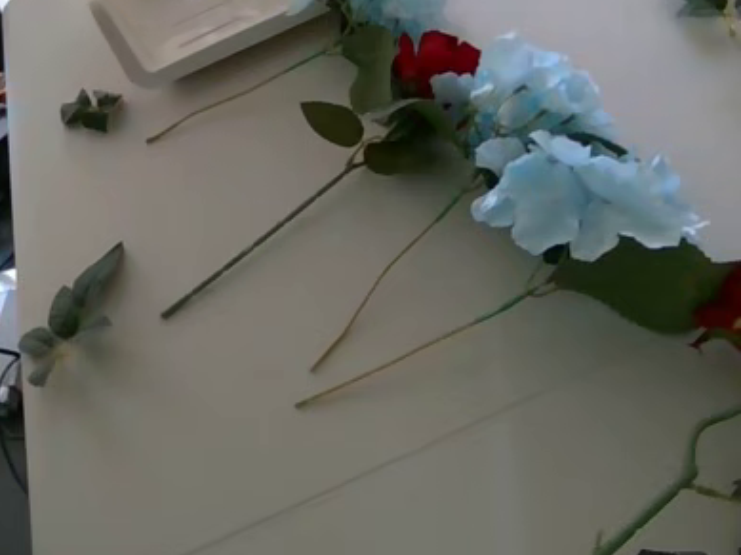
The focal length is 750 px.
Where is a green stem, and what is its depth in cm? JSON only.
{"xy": [688, 468], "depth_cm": 41.1}
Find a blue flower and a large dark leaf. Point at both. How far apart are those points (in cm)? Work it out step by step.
Blue flower: at (541, 197), depth ≈ 44.2 cm
Large dark leaf: at (665, 290), depth ≈ 44.6 cm
Gap in the image plane ≈ 9.5 cm
Depth gap = 44.6 − 44.2 = 0.4 cm
Total distance = √(gap in the image plane² + depth gap²) = √(9.5² + 0.4²) = 9.5 cm
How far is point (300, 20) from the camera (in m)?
0.78
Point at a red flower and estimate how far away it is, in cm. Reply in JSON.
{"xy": [416, 71], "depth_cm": 60.7}
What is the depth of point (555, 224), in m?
0.44
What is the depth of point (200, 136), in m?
0.74
